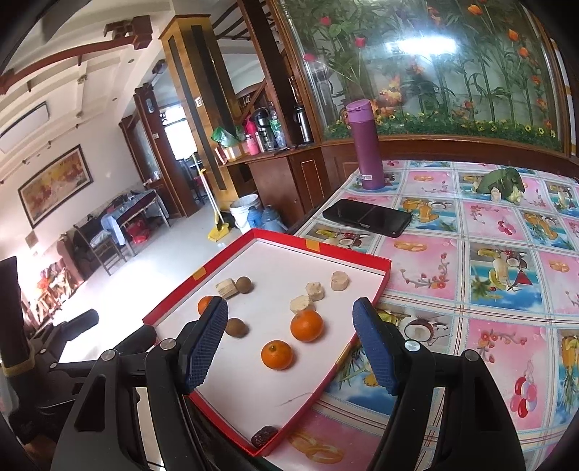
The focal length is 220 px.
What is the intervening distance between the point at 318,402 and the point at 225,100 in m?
2.411

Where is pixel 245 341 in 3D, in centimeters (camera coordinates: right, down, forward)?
(-5.1, 11.9, 24.4)

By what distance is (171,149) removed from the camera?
3146 mm

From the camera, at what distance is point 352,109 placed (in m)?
0.432

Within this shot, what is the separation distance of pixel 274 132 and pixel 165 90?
295.2 cm

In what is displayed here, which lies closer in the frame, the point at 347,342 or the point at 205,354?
the point at 205,354

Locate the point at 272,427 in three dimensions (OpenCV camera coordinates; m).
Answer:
(-0.014, 0.165, 0.147)

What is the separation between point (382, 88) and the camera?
1.019 meters

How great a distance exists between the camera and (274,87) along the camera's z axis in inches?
53.08

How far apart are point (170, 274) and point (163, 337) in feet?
6.842

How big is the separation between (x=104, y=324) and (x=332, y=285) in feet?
8.264

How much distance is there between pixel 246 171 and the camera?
2.191m

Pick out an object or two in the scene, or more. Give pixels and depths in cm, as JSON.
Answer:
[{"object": "red-rimmed white tray", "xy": [383, 286], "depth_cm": 24.4}, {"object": "purple bottle", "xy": [364, 145], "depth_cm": 47.4}, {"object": "black phone", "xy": [367, 216], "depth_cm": 39.6}, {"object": "orange", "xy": [277, 354], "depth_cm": 19.5}]

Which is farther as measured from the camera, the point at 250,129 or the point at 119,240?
the point at 119,240

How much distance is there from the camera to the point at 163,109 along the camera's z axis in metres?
3.200

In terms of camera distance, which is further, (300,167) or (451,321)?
(300,167)

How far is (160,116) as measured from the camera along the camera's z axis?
2.835 meters

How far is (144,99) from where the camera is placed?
8.289 feet
